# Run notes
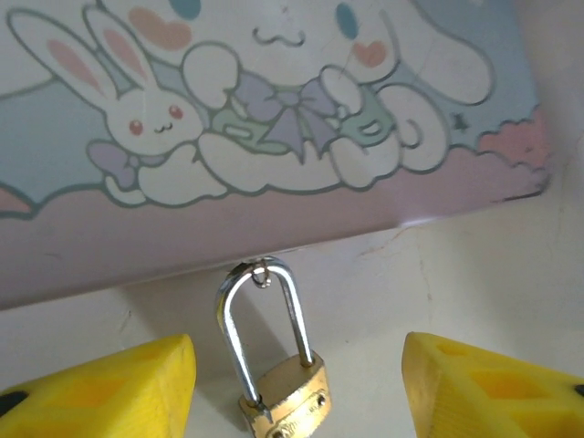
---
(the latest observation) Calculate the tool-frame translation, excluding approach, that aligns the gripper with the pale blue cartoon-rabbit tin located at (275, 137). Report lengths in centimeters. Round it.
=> 0 left / 6 up
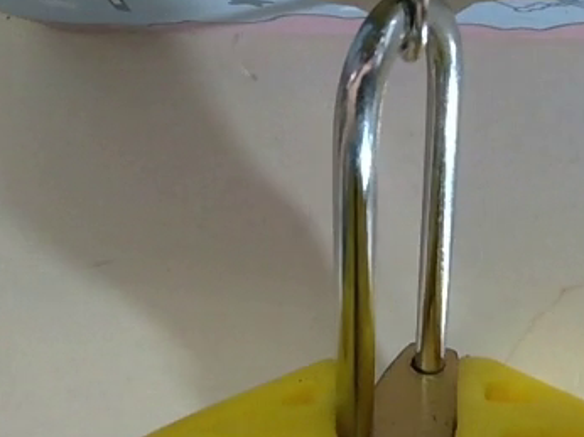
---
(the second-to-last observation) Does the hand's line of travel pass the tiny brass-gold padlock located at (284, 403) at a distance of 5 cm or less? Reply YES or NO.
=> YES
